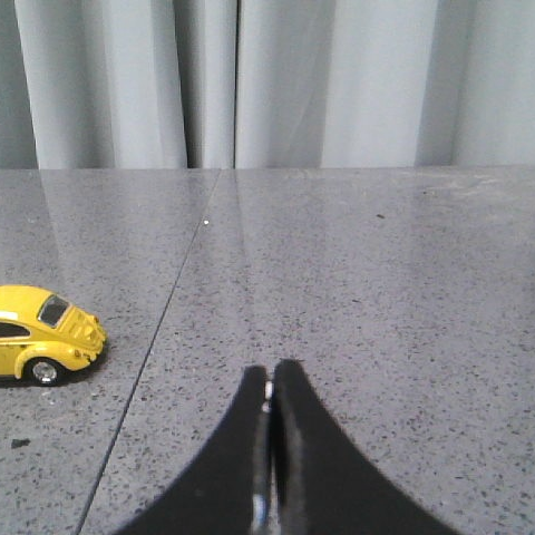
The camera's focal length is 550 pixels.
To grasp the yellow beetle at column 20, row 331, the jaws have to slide left.
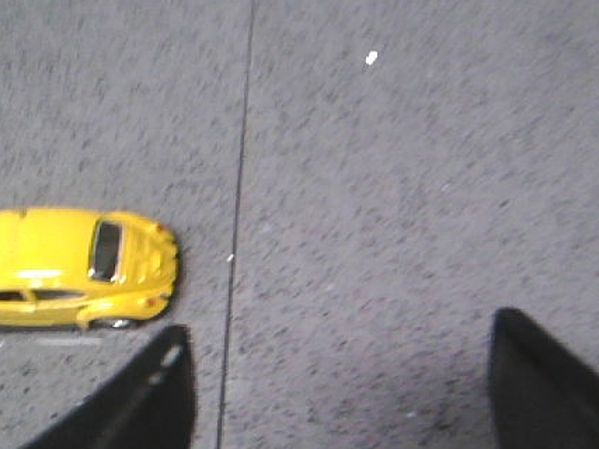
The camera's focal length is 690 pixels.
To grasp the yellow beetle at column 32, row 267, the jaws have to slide left.
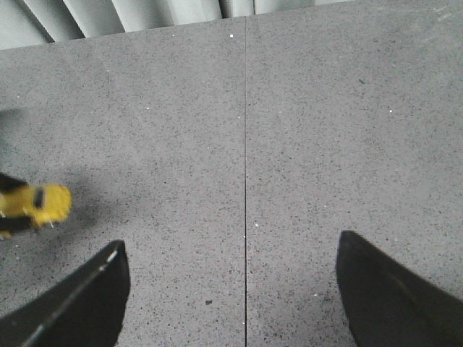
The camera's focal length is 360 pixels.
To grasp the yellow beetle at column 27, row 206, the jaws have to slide left.
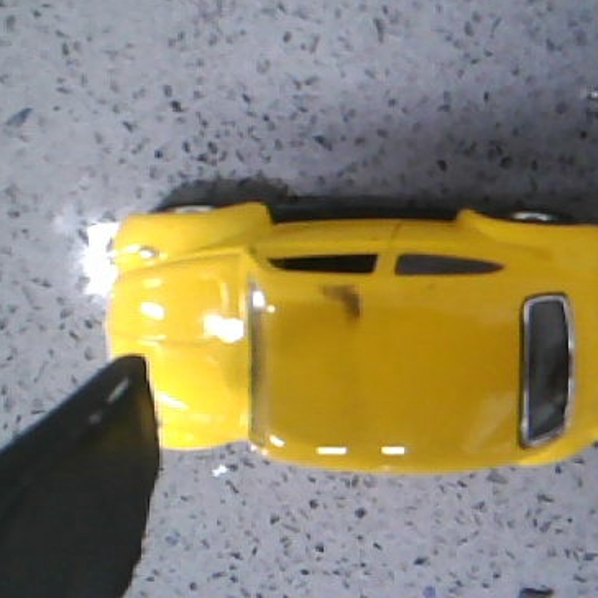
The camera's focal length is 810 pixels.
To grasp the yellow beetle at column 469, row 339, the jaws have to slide right.
